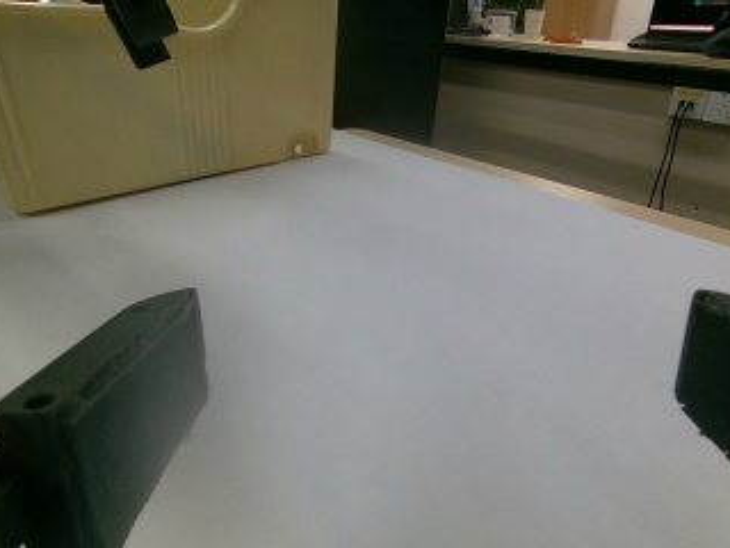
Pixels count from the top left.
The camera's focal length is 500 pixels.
<question>The point at (457, 117) or the bin at (119, 103): which one is farther away from the camera?</question>
<answer>the point at (457, 117)</answer>
<question>Depth estimate for the point at (19, 266), please. Answer in cm.</question>
<answer>around 35.6 cm</answer>
